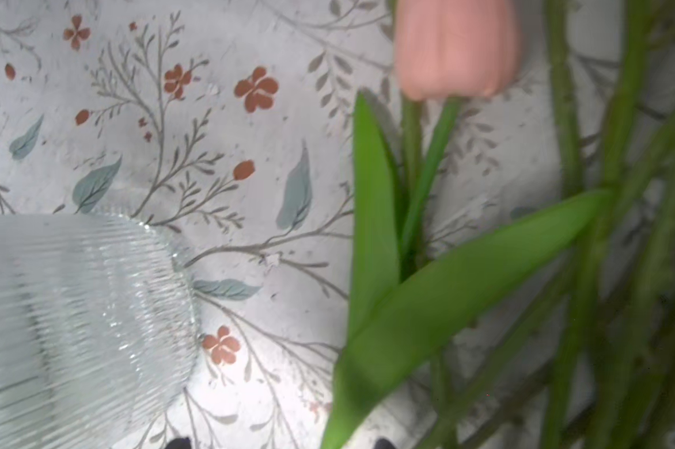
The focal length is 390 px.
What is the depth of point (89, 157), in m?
0.17
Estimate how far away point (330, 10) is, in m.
0.14
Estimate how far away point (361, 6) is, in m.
0.14
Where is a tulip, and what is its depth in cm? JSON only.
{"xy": [456, 43], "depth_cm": 10.2}
